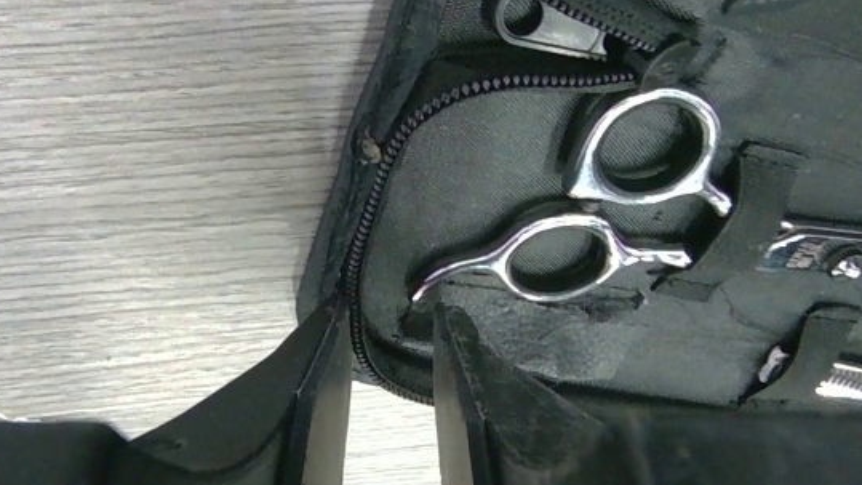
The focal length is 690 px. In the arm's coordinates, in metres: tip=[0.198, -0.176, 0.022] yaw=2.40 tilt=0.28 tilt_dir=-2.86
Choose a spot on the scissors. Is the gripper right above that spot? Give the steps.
Scissors: pixel (818, 247)
Going straight down, the gripper lands at: (384, 301)
Gap right in the image ≈ 0.099 m
Gap up in the image ≈ 0.007 m
Image right, in the arm's axes = (cos(yaw), sin(yaw)) = (cos(2.40), sin(2.40)) = (-0.737, 0.675)
Image up, in the arm's axes = (-sin(yaw), cos(yaw)) = (-0.675, -0.737)
Move = gap right × image right + gap up × image up = 0.099 × (-0.737, 0.675) + 0.007 × (-0.675, -0.737) = (-0.078, 0.062) m
Goal = tip + move = (0.198, -0.176) + (-0.078, 0.062) = (0.120, -0.114) m
Distance to move = √((-0.078)² + 0.062²) = 0.100 m
Lined up (within 0.02 m)? 0.100 ≥ 0.02, so no
